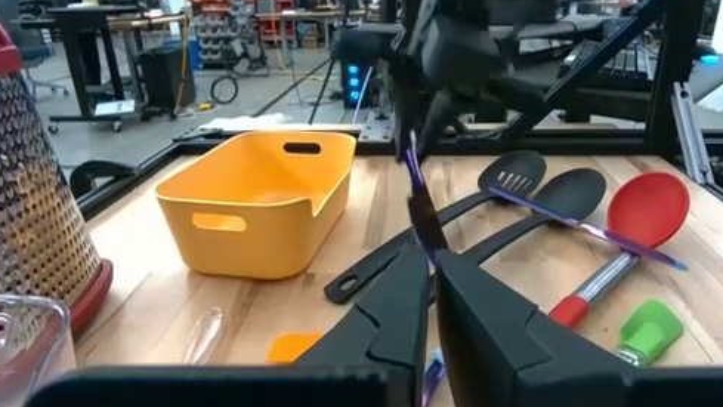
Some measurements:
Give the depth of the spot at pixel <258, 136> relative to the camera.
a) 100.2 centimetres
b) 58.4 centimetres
b) 58.4 centimetres

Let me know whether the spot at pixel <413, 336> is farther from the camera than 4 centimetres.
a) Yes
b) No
a) Yes

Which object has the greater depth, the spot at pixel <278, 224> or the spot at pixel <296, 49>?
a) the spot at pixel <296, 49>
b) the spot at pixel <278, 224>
a) the spot at pixel <296, 49>

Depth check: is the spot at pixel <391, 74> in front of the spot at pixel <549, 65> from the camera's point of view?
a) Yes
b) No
a) Yes

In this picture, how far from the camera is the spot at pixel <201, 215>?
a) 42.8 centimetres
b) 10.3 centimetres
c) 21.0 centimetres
a) 42.8 centimetres

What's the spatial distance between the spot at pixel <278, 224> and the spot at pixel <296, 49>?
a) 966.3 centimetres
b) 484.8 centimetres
b) 484.8 centimetres

